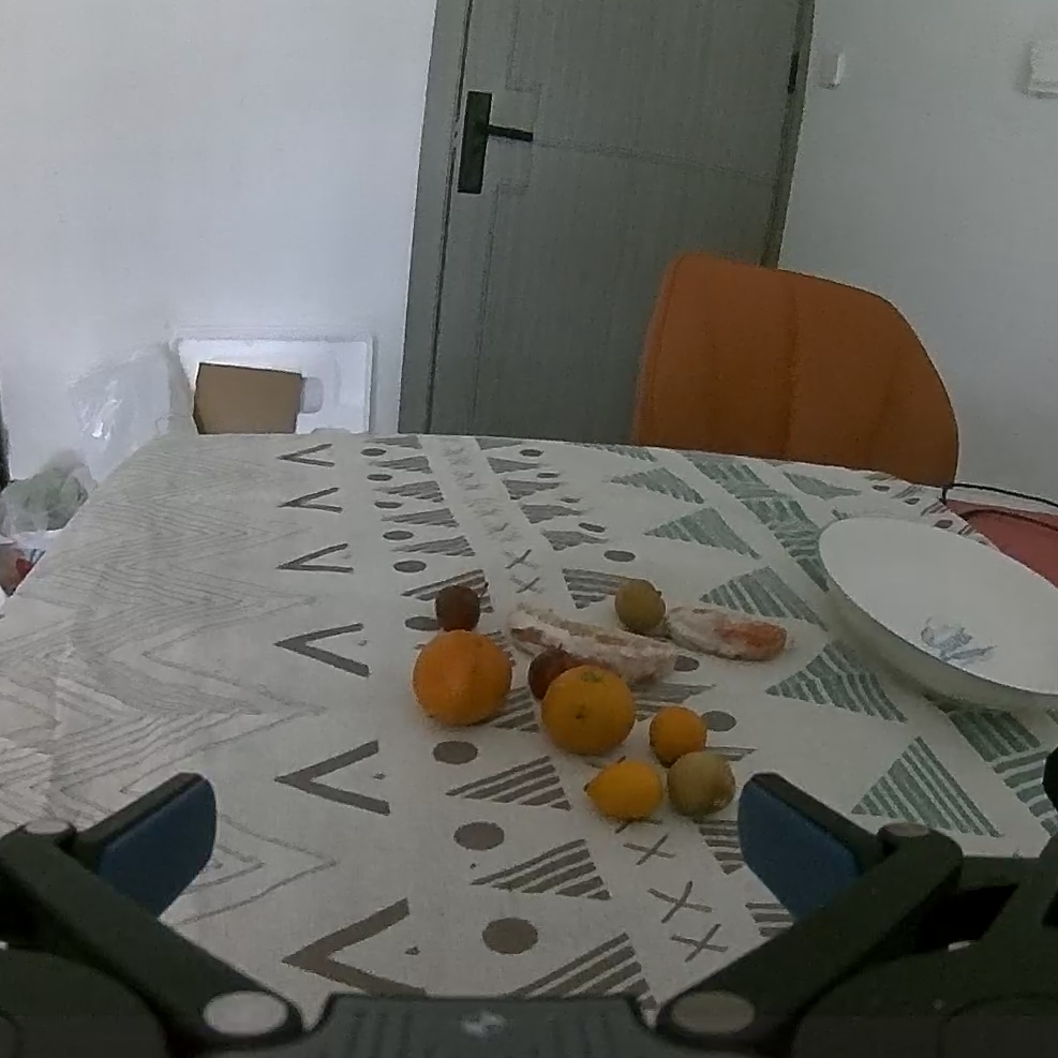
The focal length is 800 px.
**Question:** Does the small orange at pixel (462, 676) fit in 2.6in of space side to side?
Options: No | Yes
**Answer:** Yes

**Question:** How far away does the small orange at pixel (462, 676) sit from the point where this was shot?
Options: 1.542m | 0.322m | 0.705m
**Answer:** 0.322m

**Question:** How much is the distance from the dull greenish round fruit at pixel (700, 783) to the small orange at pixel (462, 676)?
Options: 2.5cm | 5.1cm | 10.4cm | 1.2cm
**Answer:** 10.4cm

